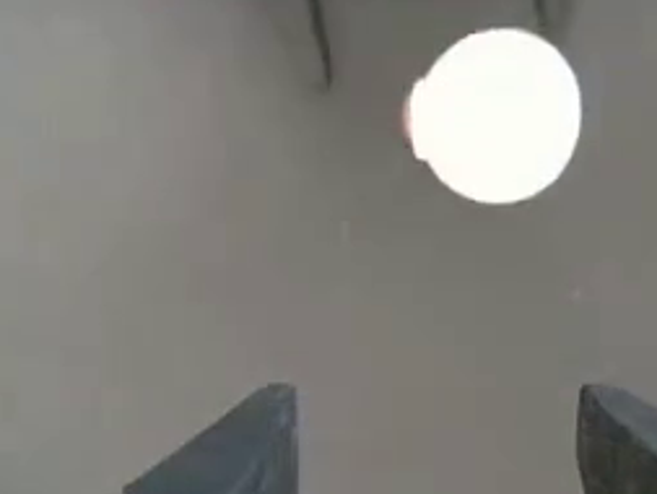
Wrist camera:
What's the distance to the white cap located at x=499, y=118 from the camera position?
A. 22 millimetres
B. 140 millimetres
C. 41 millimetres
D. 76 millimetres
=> B
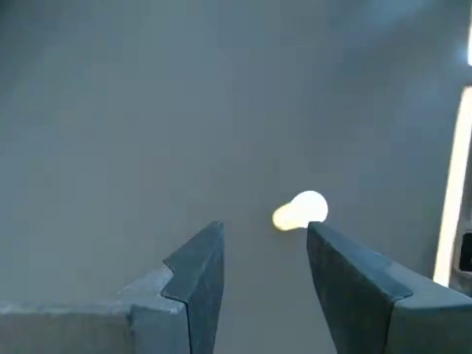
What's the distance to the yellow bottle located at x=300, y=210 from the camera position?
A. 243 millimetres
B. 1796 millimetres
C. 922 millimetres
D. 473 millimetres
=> A
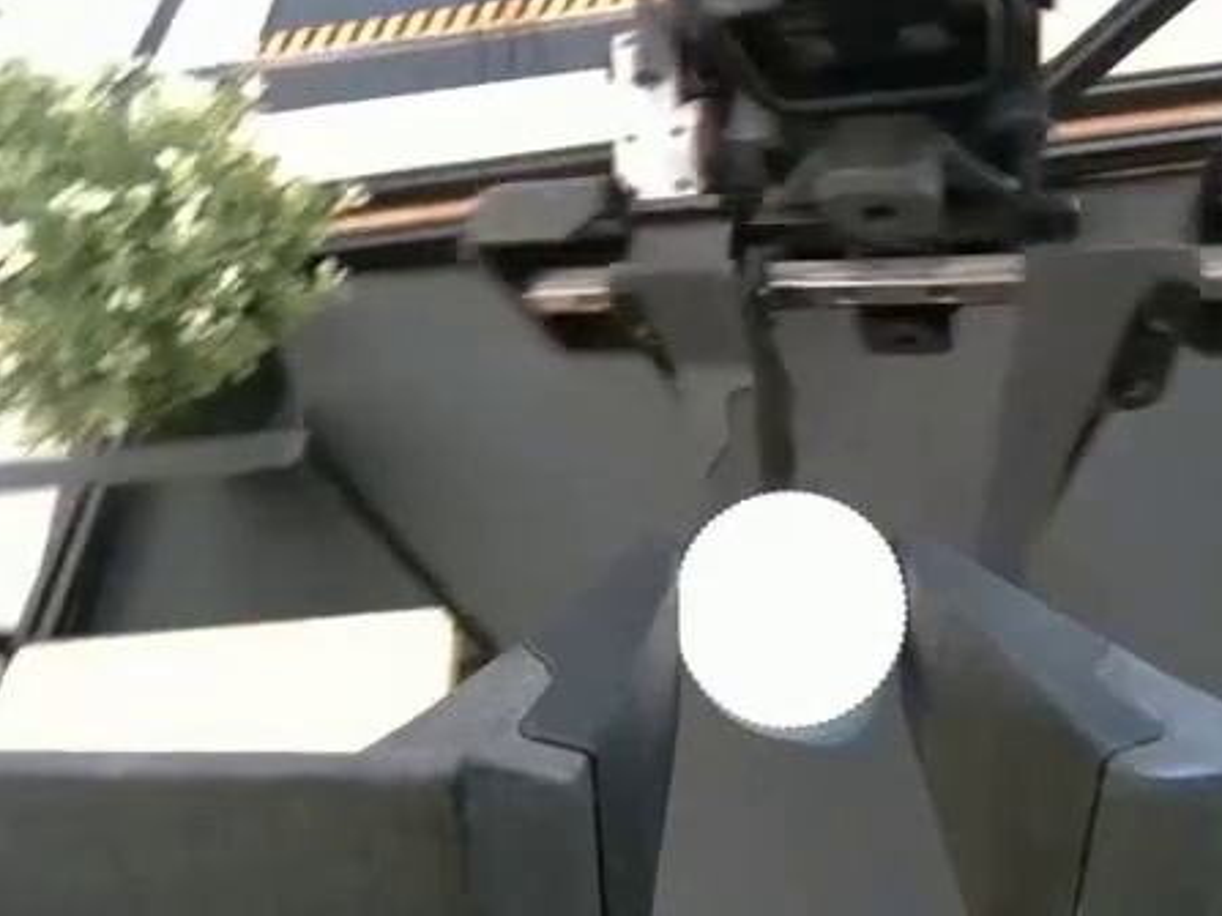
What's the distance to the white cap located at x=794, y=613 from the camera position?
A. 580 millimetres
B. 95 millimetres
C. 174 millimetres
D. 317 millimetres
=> B
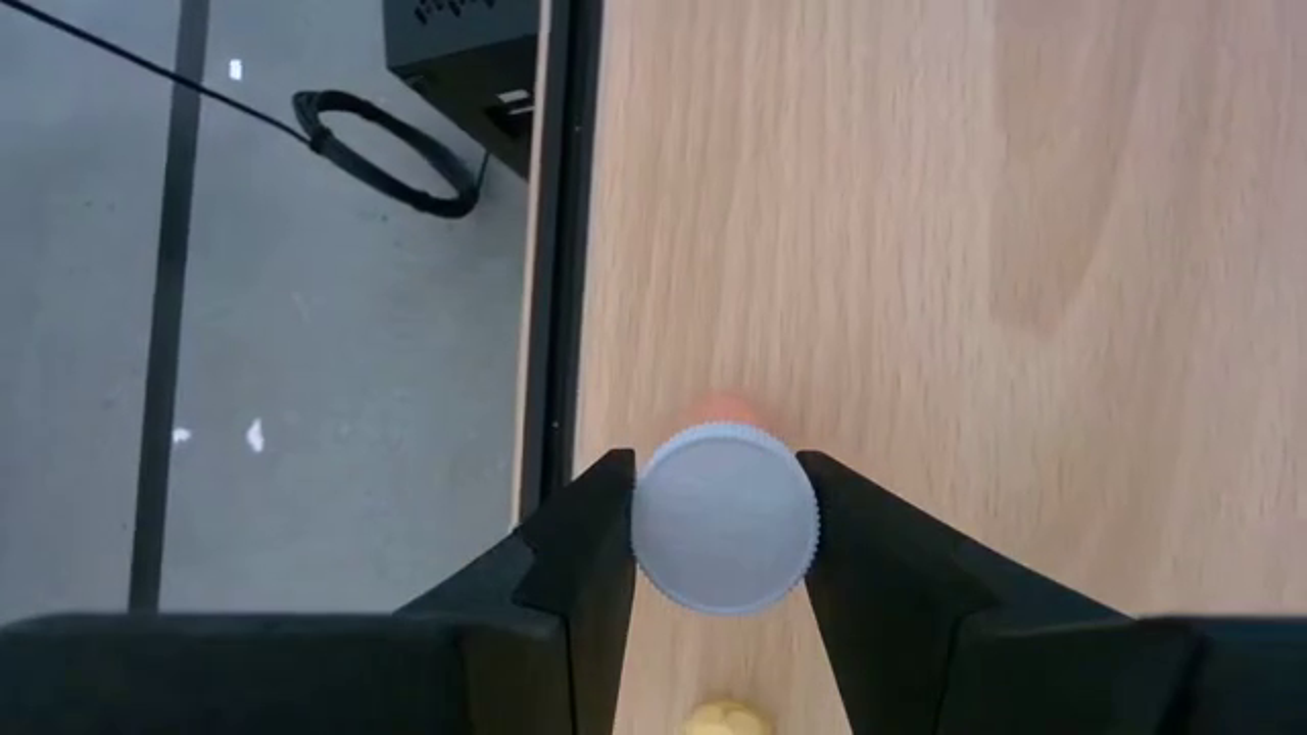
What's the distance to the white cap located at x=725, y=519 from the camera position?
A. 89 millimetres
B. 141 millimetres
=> A
